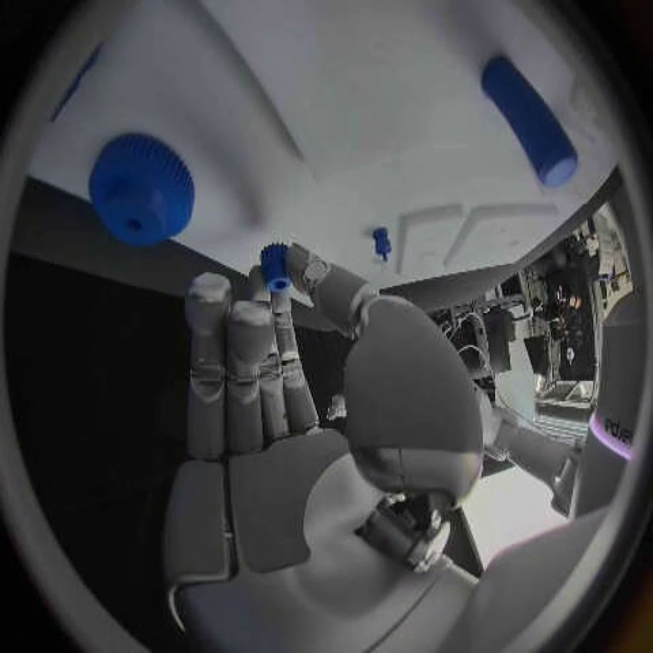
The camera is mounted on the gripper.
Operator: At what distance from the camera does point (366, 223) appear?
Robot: around 13 cm
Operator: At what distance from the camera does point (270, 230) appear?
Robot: around 13 cm
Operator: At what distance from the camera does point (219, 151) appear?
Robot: around 6 cm
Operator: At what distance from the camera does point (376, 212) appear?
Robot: around 12 cm
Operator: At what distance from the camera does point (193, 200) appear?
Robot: around 8 cm
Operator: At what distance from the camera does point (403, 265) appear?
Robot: around 20 cm
